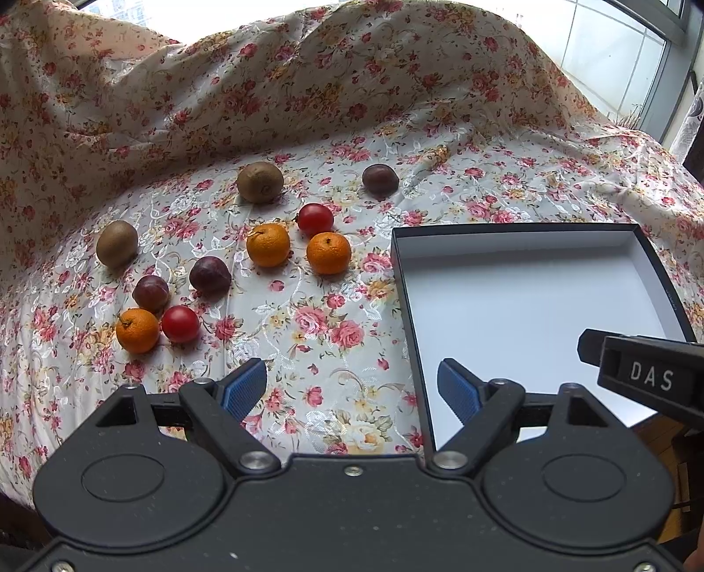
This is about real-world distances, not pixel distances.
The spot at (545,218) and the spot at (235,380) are 38.5 cm apart.
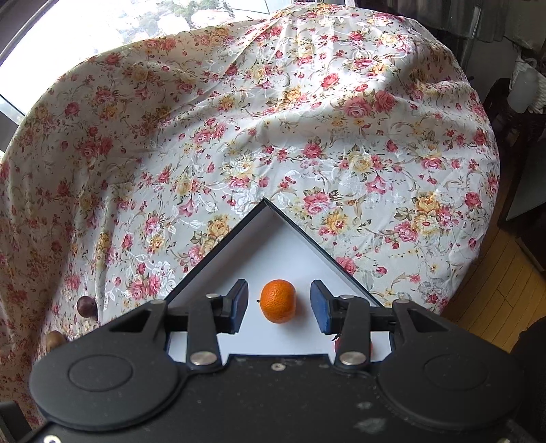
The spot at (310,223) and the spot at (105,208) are 32.6 cm apart.
